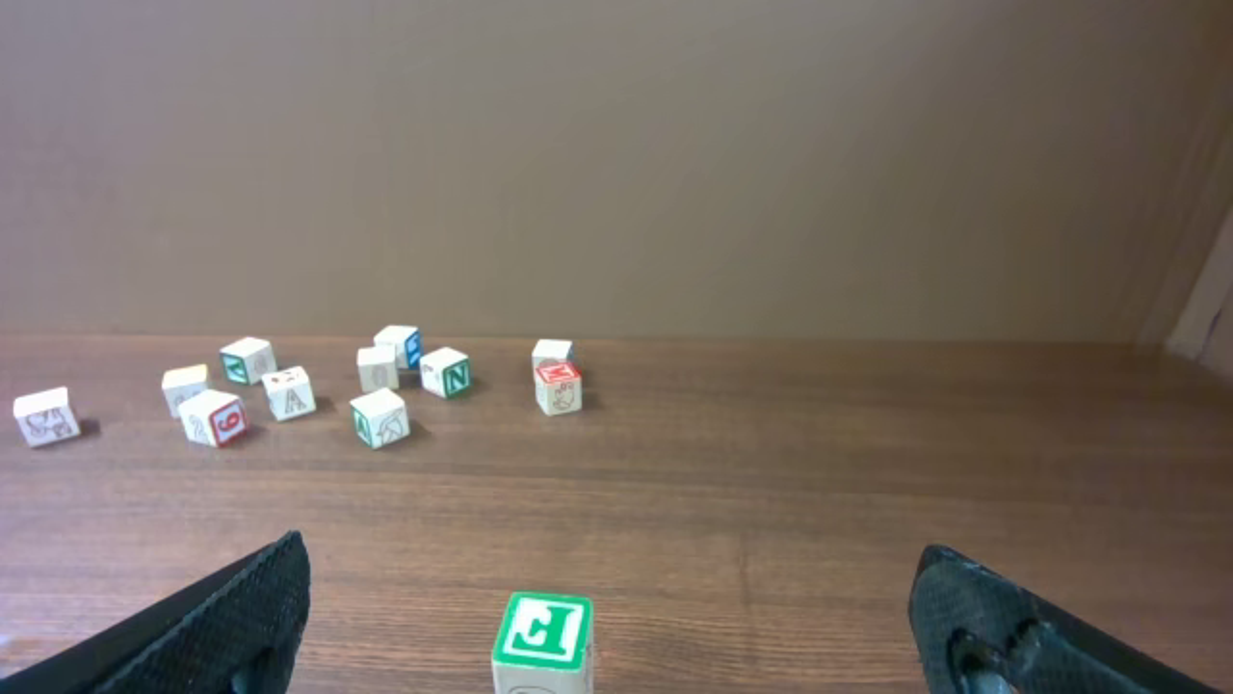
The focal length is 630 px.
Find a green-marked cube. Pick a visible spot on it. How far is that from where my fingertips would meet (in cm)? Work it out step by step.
Where the fingertips would meet: at (608, 576), depth ≈ 9.5 cm
Green-marked cube: at (546, 642), depth ≈ 20.4 cm
Ahead = object depth − fingertip depth = 20.4 − 9.5 = 10.9 cm
Right of the fingertips ≈ -2.1 cm
Down from the fingertips ≈ 6.3 cm
Straight-line distance = √(ahead² + right² + down²) = √(10.9² + (-2.1)² + 6.3²) = 12.8 cm
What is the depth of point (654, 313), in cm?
63.6
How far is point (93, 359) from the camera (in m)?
0.596
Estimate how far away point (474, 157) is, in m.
0.571
